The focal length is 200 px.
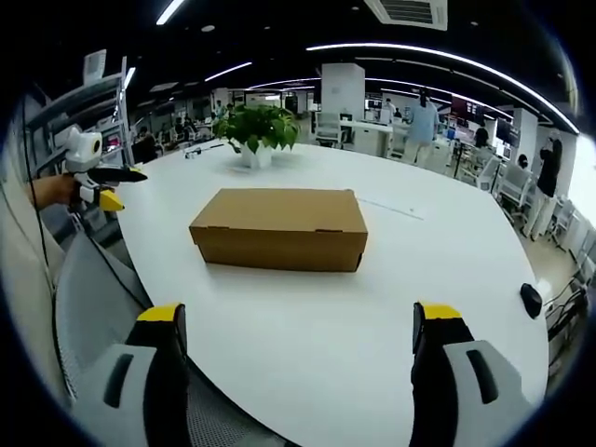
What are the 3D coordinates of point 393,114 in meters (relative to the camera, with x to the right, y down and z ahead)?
(2.728, -3.059, 4.603)

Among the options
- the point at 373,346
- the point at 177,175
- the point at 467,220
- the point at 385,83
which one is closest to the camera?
the point at 373,346

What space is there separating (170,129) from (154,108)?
3.380 ft

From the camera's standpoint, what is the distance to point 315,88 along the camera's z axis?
5.065 m

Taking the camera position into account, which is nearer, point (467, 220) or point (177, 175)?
point (467, 220)

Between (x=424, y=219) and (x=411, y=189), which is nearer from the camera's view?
(x=424, y=219)

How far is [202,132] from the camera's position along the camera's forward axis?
4.896m

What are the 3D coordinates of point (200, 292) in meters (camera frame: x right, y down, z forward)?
(-0.170, 0.127, 0.292)

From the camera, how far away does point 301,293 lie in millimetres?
300

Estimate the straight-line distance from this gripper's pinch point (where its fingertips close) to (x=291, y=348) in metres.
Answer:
0.149

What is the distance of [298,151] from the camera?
1105mm

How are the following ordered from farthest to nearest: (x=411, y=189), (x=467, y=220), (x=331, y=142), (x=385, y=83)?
(x=385, y=83) → (x=331, y=142) → (x=411, y=189) → (x=467, y=220)

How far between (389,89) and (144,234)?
7028mm

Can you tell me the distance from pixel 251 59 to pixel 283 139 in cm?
536.2

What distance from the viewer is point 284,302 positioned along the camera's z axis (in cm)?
28.6

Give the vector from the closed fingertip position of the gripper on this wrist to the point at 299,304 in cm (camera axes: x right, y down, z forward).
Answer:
(-1.1, 7.5, 15.6)

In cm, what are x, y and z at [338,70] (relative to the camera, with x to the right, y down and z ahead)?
(113.9, -432.1, 437.8)

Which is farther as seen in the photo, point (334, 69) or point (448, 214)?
point (334, 69)

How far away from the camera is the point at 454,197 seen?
604 millimetres

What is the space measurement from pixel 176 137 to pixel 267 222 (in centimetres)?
633.1

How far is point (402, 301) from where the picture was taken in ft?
0.892

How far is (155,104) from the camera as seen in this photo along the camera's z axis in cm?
414.3

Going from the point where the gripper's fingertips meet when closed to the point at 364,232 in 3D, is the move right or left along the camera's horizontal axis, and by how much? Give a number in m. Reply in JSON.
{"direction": "right", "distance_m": 0.087}

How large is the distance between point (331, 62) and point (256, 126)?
565.5 cm

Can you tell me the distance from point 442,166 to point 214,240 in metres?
3.110

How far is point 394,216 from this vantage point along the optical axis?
1.615 feet

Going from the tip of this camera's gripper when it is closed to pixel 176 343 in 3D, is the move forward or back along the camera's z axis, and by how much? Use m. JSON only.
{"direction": "back", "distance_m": 0.066}
